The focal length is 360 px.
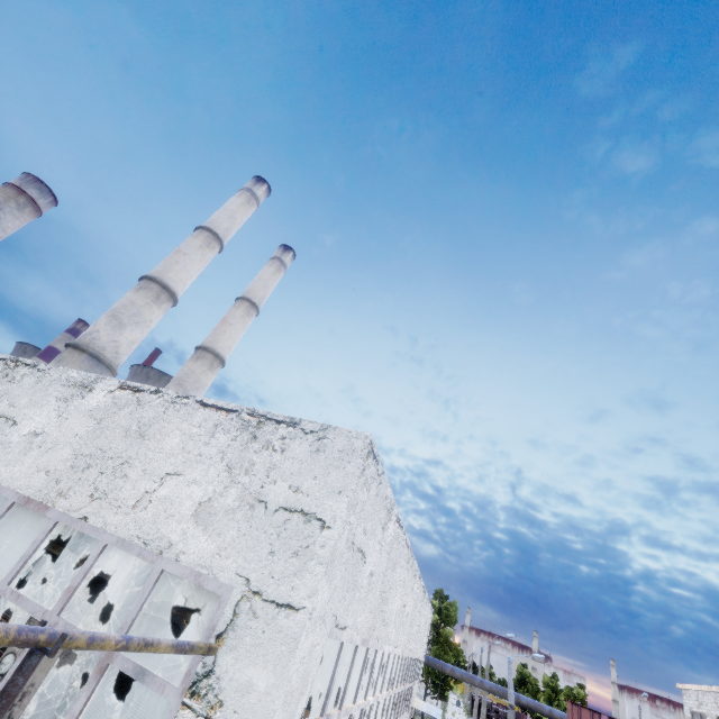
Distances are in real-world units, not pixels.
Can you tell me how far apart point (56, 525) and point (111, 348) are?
17.3 m

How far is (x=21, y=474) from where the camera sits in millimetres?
7285

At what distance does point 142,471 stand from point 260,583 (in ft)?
10.9

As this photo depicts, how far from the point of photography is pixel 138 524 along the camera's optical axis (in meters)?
6.09

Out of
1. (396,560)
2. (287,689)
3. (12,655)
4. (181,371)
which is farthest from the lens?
(181,371)

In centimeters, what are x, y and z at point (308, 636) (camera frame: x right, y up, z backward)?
(-69, -373, -484)

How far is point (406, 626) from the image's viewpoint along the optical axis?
13703 millimetres

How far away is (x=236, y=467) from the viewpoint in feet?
21.1

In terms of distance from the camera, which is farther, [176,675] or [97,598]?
[176,675]

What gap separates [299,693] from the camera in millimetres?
4809

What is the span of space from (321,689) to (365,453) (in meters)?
27.6

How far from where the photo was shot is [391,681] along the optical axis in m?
13.1

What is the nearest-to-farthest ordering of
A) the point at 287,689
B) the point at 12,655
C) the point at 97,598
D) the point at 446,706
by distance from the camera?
the point at 287,689 < the point at 12,655 < the point at 97,598 < the point at 446,706

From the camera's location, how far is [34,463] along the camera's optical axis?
741 centimetres

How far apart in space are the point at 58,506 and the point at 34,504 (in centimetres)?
63

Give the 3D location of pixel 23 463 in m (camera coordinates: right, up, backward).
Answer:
(-6.99, -2.16, -7.47)

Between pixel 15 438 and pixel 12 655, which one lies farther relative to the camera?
pixel 15 438

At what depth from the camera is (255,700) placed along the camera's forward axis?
4328 mm

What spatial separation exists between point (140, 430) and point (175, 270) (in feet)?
67.3

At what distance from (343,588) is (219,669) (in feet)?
6.72

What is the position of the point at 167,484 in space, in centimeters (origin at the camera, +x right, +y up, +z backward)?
(-345, -226, -647)

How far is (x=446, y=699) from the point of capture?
90.8 ft
